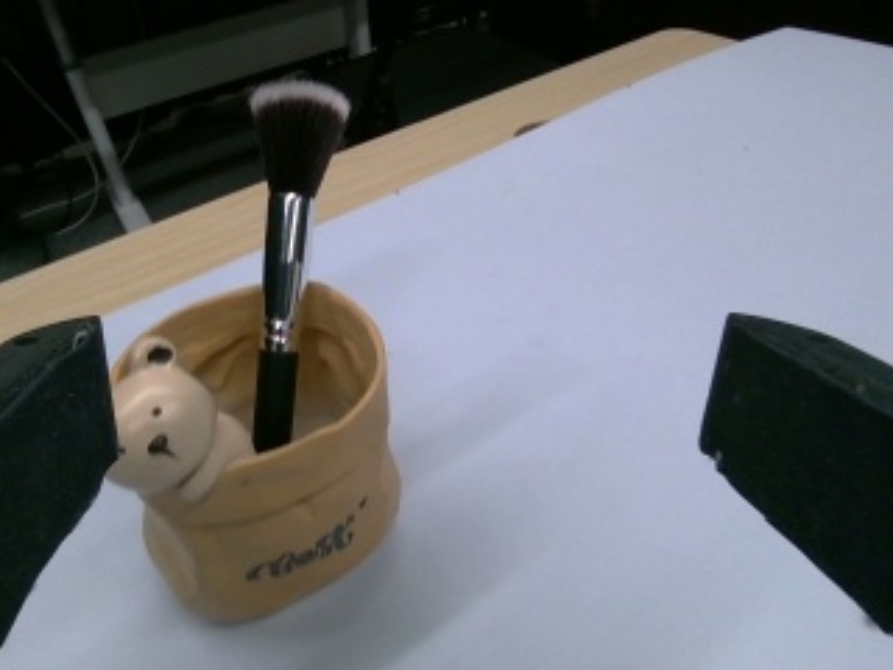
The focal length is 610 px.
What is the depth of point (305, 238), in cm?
17.9
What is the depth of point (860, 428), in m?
0.069
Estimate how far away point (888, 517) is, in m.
0.066
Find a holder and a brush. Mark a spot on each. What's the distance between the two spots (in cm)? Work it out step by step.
Holder: pixel (252, 537), depth ≈ 15.8 cm
Brush: pixel (297, 107), depth ≈ 17.1 cm
Gap in the image plane ≈ 11.8 cm
Depth gap = 17.1 − 15.8 = 1.3 cm
Total distance = √(gap in the image plane² + depth gap²) = √(11.8² + 1.3²) = 11.9 cm
